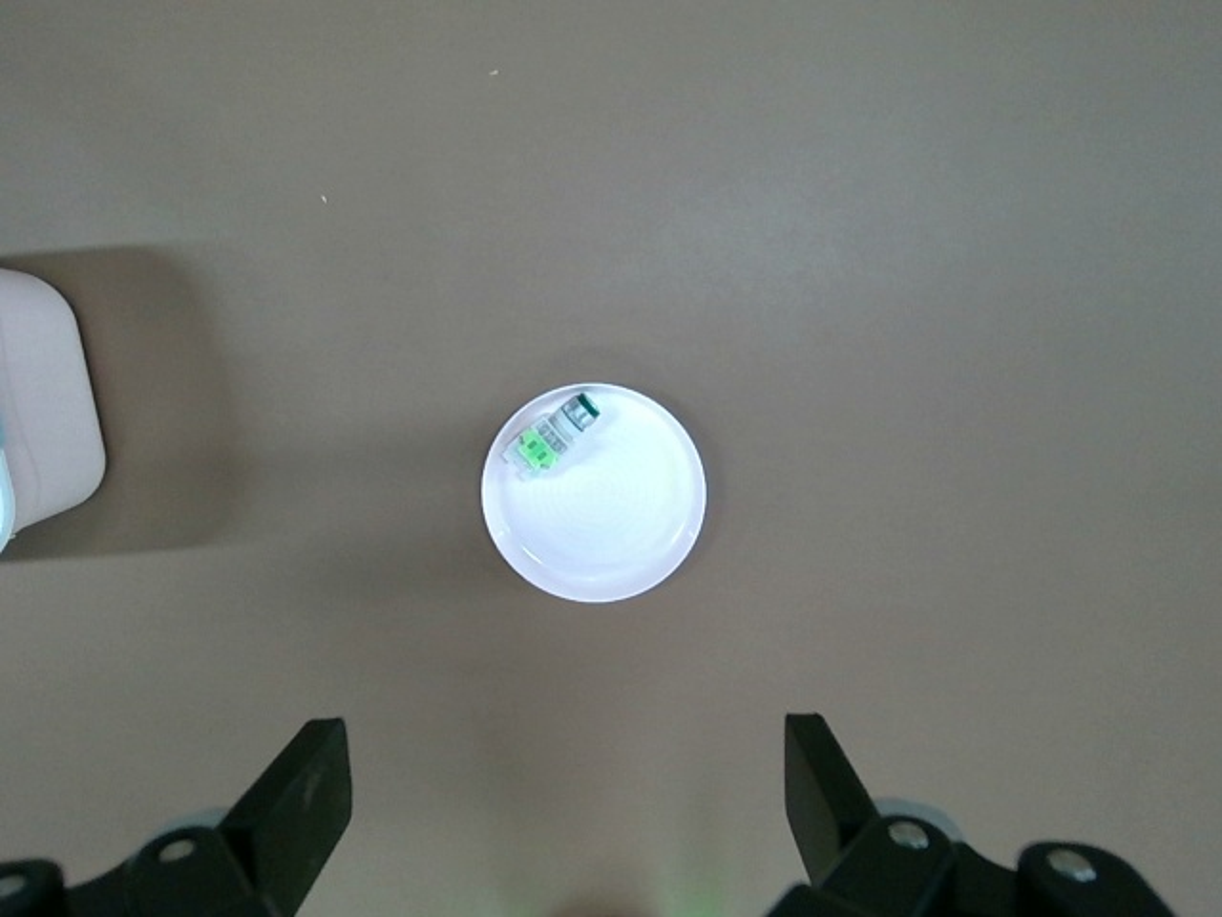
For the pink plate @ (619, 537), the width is 184 millimetres.
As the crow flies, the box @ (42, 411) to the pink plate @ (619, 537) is 451 millimetres.
